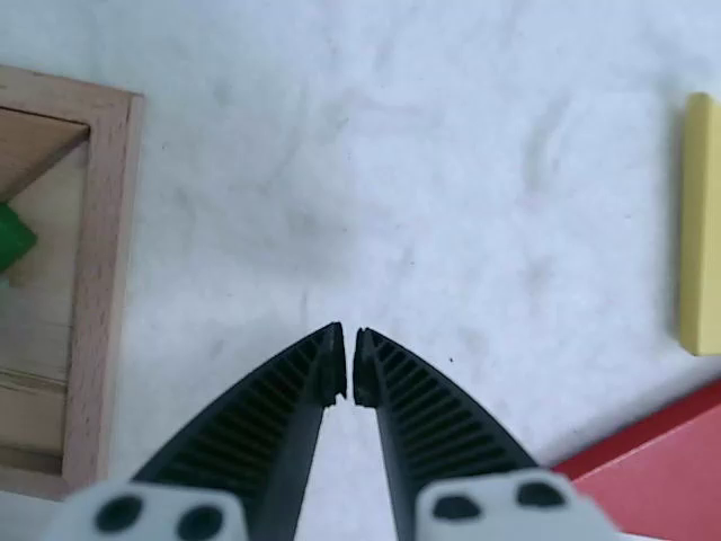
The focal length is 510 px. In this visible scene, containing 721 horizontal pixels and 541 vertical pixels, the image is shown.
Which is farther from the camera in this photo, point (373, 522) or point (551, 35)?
point (373, 522)

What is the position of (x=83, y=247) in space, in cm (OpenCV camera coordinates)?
(-7.4, -0.4, 14.1)

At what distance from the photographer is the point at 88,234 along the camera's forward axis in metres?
0.140

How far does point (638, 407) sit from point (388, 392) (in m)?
0.093

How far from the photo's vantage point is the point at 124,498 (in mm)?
75

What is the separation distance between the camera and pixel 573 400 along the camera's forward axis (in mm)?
152

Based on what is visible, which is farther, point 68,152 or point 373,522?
point 373,522

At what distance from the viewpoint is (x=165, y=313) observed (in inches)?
5.91

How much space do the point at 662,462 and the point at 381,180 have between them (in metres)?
0.117

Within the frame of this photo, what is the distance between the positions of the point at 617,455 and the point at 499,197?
0.275 ft

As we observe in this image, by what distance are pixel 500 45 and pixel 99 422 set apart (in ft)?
0.501

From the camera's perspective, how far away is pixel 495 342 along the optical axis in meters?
0.148

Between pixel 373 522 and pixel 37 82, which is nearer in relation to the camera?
pixel 37 82

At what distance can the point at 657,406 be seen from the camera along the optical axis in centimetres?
15.2

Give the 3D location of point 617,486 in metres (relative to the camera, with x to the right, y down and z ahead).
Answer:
(0.078, 0.066, 0.153)

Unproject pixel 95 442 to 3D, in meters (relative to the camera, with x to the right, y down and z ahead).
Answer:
(-0.077, 0.053, 0.153)

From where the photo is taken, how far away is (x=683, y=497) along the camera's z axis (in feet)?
0.503

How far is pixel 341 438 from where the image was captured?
15.9 centimetres

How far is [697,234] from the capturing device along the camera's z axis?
5.26 inches

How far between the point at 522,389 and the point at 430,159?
0.073 meters

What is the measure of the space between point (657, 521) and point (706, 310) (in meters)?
0.069
